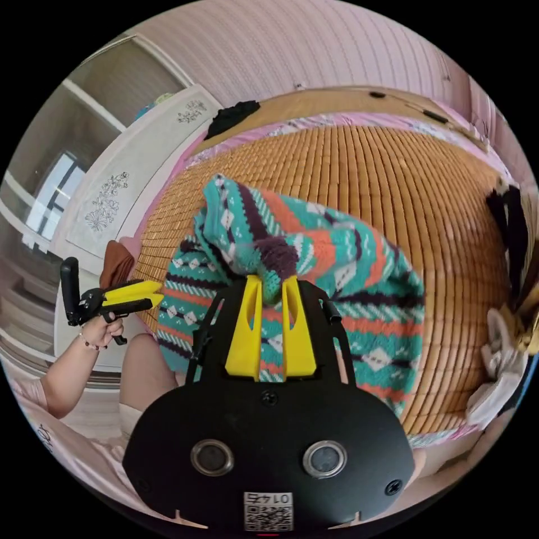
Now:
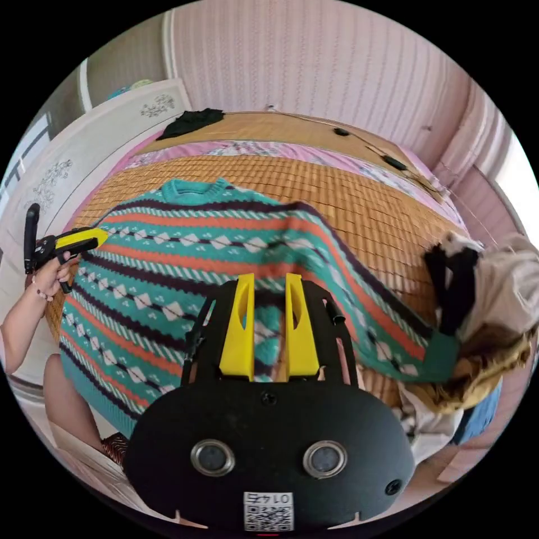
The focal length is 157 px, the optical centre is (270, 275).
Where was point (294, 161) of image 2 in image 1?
[353, 127]
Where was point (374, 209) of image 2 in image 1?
[436, 162]
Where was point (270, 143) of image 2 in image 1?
[321, 115]
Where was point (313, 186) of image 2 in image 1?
[379, 147]
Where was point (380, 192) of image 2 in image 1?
[435, 146]
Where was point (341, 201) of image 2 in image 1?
[407, 156]
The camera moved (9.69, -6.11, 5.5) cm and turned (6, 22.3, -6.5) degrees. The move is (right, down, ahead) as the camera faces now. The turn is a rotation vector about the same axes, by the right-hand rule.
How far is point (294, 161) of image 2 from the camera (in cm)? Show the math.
Match in image 1: (353, 127)
Lens distortion: too large to triangulate
Depth by eye ~ 46.1 cm
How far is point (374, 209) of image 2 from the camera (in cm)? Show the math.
Match in image 1: (436, 162)
Lens distortion: too large to triangulate
Depth by eye ~ 37.3 cm
